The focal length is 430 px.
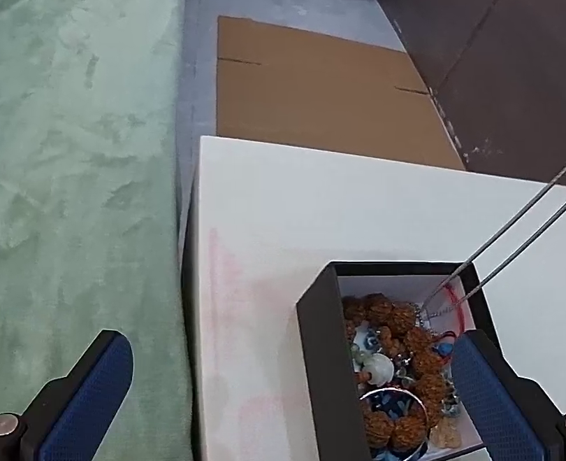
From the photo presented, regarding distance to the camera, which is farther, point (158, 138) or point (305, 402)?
point (158, 138)

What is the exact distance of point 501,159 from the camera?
99.2 cm

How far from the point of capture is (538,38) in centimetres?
83.6

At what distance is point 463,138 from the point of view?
1141 mm

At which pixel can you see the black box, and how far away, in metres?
(321, 393), 0.226 metres

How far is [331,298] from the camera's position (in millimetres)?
222

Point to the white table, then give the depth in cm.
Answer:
(286, 218), 30.9 cm

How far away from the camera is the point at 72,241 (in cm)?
25.0

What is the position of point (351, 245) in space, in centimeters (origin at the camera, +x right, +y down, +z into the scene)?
(5.0, 1.1, 31.2)

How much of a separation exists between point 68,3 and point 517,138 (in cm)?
99.0

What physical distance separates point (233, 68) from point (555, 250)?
3.101ft

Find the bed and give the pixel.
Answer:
(42, 148)

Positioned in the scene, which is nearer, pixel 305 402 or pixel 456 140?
pixel 305 402

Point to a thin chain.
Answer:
(517, 229)

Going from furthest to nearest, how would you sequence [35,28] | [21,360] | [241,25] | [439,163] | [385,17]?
[385,17] → [241,25] → [439,163] → [35,28] → [21,360]

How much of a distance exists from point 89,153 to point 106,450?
0.204 metres

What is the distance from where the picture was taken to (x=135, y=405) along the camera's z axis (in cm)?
21.2

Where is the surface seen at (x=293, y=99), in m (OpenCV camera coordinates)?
(0.028, -0.341, 1.088)

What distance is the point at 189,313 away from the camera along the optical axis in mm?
270

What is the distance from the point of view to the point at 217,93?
1024 millimetres

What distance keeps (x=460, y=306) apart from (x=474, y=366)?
0.580ft
